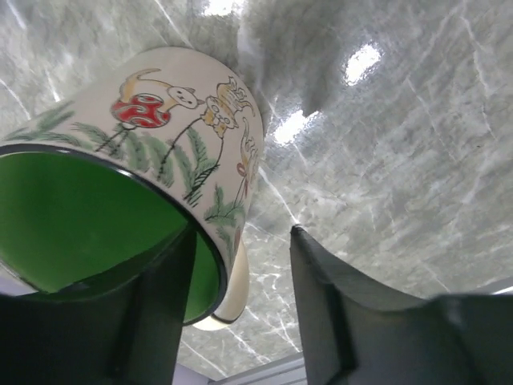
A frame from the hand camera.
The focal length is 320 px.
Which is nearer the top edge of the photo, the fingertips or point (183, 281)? The fingertips
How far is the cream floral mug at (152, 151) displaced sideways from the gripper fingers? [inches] Left 1.1 inches
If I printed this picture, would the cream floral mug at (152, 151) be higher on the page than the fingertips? Yes
